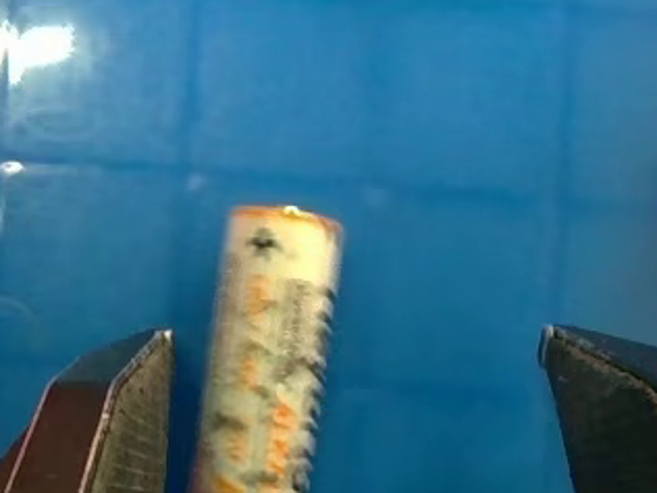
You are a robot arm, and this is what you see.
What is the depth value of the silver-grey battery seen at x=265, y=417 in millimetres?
101 millimeters
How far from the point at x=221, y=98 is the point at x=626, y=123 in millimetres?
58 millimeters
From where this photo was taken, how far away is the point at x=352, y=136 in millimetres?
118 millimeters
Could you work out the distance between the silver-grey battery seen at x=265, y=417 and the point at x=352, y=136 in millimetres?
42 millimeters
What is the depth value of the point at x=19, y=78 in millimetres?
112 millimeters
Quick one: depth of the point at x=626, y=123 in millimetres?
123 millimeters
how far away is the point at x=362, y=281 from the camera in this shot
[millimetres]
115 millimeters
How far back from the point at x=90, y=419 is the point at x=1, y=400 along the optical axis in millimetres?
32 millimeters
